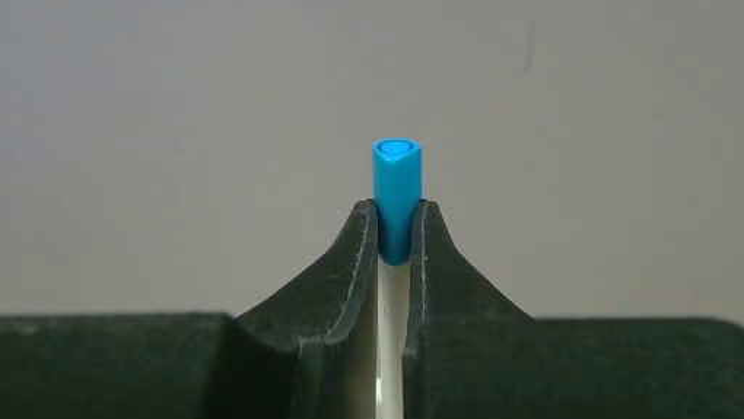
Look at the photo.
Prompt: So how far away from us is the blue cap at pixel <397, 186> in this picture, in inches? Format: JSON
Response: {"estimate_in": 5.2}

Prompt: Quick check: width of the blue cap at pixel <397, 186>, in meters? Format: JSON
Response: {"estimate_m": 0.010}

